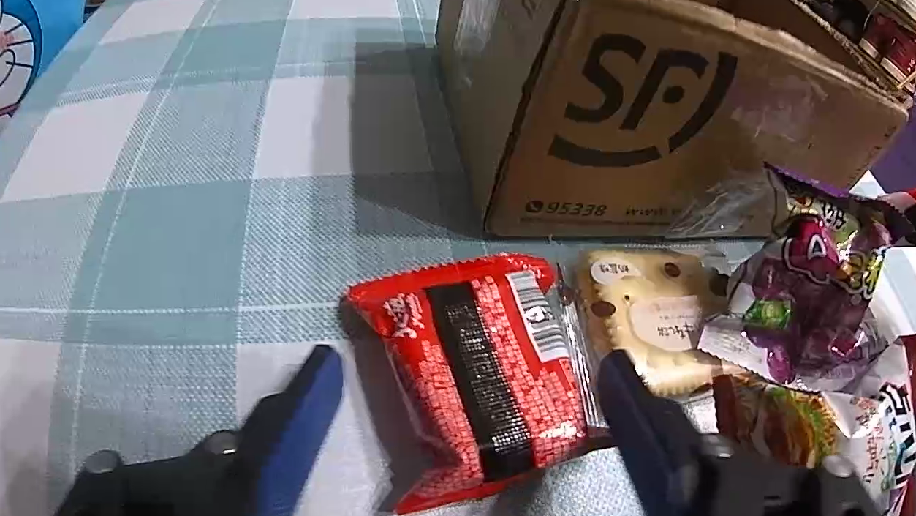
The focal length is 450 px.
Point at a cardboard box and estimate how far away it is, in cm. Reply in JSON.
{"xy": [627, 75], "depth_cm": 13.7}
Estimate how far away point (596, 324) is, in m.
0.172
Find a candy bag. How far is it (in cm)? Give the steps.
Location: (477, 346)
Edges: (405, 394), (569, 356)
Span in the image = sqrt((569 - 405)^2 + (394 - 356)^2) = 168 px
True span: about 5.3 cm
Depth = focal length * true span / span in the image = 450 * 5.3 / 168 = 14.2 cm
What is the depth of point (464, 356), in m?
0.136
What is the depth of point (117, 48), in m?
0.263
